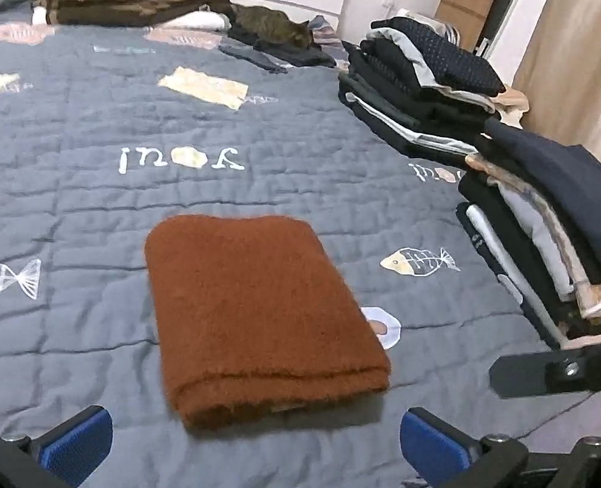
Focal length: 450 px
distance camera to the point at column 108, row 14:
48.9 inches
front-most of the point at column 53, row 414, the point at column 204, row 35:
the point at column 53, row 414
direct distance the point at column 162, row 55–the point at column 470, row 23:
56.9 inches
the point at column 470, row 23 vs the point at column 565, row 340 closest:
the point at column 565, row 340
